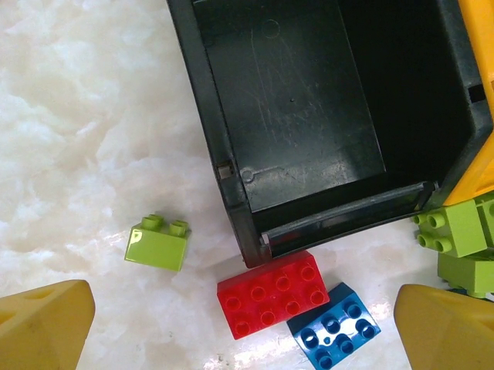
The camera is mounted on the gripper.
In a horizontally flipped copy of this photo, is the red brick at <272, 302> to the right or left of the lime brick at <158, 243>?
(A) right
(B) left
(B)
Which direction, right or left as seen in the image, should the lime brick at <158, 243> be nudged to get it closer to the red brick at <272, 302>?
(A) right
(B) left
(A)
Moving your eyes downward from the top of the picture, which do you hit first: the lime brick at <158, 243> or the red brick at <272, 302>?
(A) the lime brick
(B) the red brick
(A)
